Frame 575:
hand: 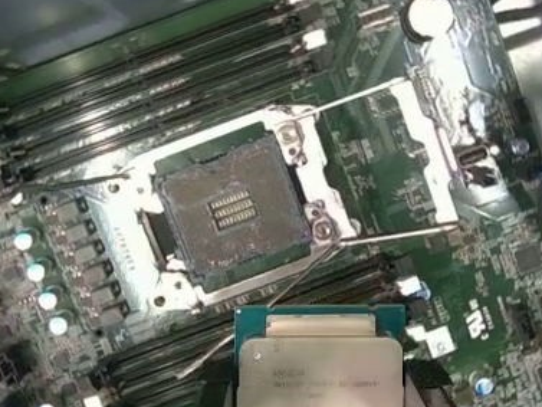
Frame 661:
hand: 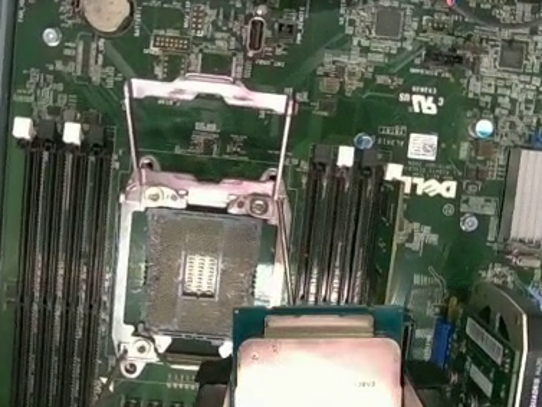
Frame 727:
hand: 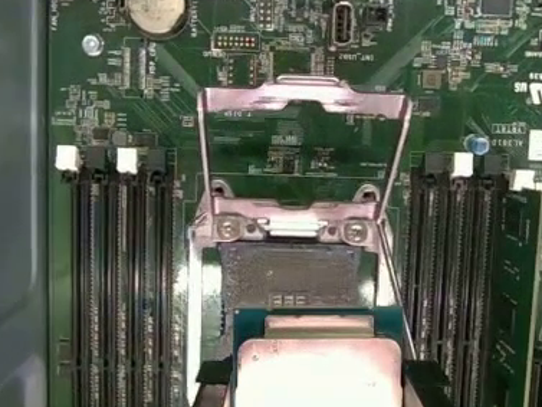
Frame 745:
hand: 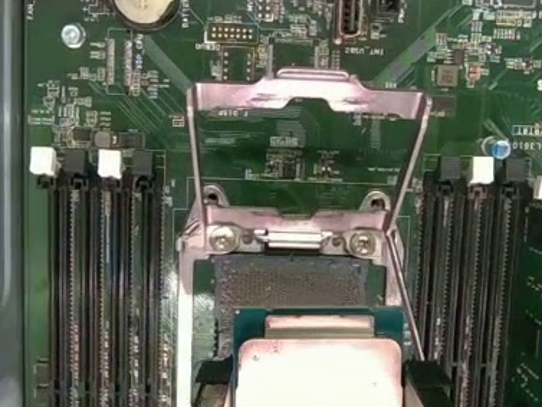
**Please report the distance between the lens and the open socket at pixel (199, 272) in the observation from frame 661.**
26.2 centimetres

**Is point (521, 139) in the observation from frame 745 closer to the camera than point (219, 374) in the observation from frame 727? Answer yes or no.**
no

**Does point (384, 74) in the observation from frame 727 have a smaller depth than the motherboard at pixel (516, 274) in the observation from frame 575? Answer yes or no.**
yes

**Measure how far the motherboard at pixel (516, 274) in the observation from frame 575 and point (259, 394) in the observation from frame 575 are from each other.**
17.4 centimetres

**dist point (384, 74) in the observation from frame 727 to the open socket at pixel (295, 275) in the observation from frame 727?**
8.2 centimetres

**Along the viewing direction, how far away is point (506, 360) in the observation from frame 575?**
27.7 centimetres

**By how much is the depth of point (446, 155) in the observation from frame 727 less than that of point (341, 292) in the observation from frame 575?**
6.8 centimetres

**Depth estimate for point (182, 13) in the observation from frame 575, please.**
25.3 centimetres

